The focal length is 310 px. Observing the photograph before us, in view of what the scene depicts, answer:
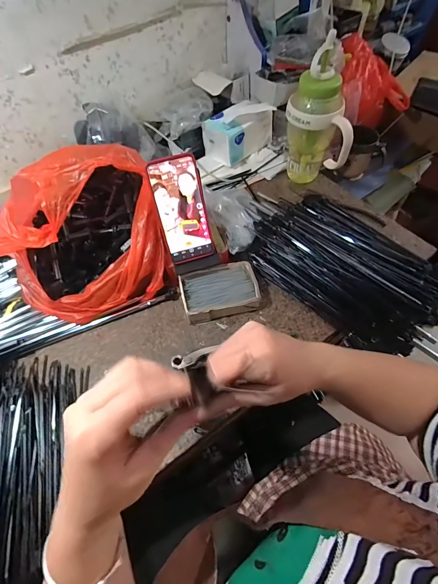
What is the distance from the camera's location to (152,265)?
0.532m

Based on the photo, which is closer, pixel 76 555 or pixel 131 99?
pixel 76 555

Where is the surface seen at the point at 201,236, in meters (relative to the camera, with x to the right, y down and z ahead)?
(-0.030, -0.093, 0.524)

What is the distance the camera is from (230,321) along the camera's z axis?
54.2 centimetres

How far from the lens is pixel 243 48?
751mm

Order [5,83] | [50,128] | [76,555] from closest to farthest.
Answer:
[76,555] → [5,83] → [50,128]

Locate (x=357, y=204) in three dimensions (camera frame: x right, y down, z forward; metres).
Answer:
(0.314, -0.199, 0.708)

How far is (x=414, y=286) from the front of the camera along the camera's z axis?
474mm

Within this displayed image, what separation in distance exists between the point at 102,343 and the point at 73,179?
269 millimetres

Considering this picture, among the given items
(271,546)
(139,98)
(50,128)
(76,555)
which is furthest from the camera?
(139,98)

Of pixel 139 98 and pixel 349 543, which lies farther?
pixel 139 98

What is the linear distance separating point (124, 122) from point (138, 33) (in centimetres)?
20.0

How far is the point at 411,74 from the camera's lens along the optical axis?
3.494 ft

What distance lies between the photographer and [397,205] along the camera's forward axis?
1435 millimetres

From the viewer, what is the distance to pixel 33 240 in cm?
45.4

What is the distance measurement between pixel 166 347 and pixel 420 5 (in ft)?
4.581

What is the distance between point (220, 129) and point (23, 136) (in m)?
0.416

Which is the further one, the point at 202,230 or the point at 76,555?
the point at 202,230

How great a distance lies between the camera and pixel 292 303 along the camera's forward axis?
559mm

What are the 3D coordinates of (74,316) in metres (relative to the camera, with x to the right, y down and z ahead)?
(-0.241, 0.042, 0.518)

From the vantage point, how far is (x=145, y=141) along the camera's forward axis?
679 mm

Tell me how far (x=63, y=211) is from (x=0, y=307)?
0.229 m

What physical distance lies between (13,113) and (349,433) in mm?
884
